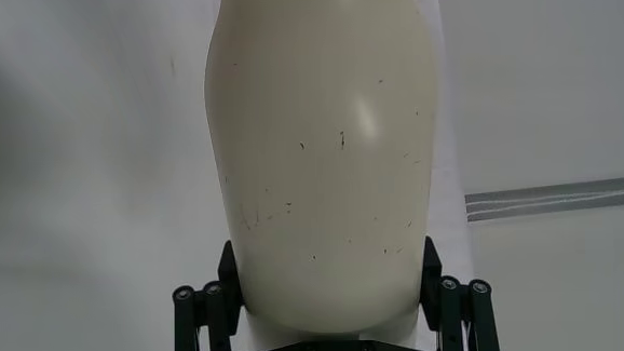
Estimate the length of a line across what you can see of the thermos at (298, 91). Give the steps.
Real span ≈ 6.7 cm
Opposite edges: (205, 91), (436, 91)
Apparent span = 436 - 205 = 231 px
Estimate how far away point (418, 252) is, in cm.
14.5
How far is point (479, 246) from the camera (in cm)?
74.8
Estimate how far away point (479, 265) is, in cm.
74.7
